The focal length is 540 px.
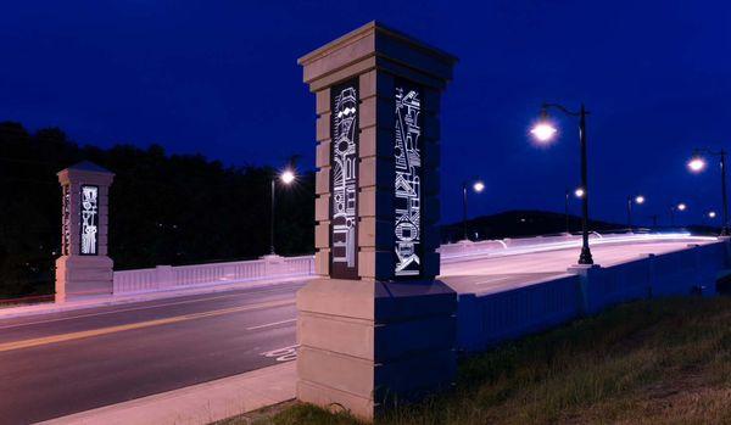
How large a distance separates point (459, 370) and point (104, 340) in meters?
9.22

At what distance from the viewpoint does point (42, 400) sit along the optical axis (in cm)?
834

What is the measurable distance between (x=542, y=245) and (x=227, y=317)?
36.8 m

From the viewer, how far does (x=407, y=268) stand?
7191 millimetres

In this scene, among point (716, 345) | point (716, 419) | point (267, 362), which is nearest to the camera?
point (716, 419)

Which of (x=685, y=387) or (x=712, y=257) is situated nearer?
(x=685, y=387)

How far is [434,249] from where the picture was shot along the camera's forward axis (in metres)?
7.56

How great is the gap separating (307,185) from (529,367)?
52.4m

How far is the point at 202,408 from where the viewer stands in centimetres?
736

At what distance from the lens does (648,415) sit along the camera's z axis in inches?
214

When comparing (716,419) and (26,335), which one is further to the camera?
(26,335)

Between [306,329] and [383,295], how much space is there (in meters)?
1.47

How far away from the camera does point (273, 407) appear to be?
24.0 ft

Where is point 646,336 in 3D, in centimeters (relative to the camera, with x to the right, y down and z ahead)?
(520, 230, 993)

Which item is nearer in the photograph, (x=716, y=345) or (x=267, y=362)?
(x=716, y=345)

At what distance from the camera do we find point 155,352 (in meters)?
11.5

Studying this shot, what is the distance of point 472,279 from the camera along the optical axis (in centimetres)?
2452

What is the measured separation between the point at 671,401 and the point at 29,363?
11.2 meters

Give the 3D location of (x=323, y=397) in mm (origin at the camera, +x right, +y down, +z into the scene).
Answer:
(-550, 2421, 7016)

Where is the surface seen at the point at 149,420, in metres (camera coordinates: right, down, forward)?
(-2.80, 2.70, 6.95)

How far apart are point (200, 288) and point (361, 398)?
1963cm

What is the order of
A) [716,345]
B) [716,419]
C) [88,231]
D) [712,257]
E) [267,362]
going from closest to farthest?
[716,419] < [716,345] < [267,362] < [88,231] < [712,257]

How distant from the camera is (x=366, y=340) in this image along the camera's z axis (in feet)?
21.2
